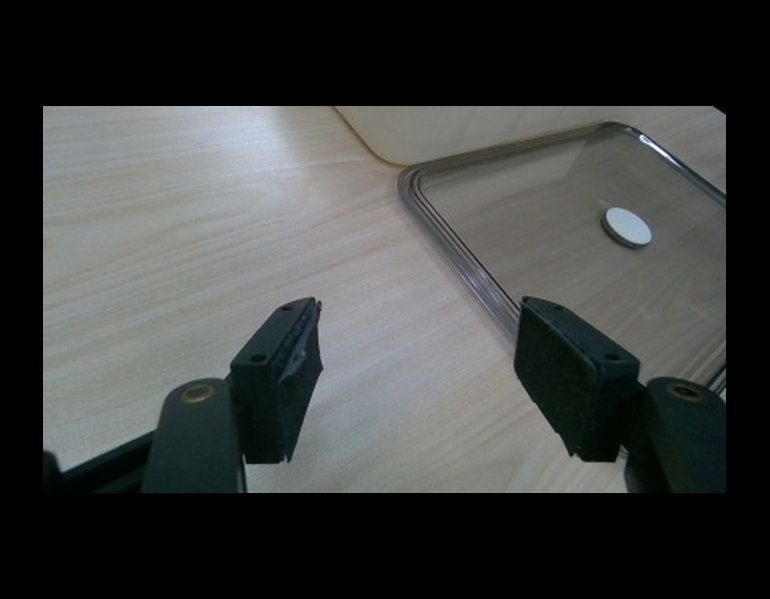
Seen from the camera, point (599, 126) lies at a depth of 0.343 m.
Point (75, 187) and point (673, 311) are 0.351 m apart.
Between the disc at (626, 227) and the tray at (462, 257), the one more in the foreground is the tray.
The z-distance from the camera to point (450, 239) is 0.213 m.
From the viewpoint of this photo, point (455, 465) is 0.145 m away.
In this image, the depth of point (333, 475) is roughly 0.134 m.
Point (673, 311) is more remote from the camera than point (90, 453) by 0.103 m.
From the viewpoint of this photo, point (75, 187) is 0.174 m away.
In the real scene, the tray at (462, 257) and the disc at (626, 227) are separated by 0.140 m, point to point.
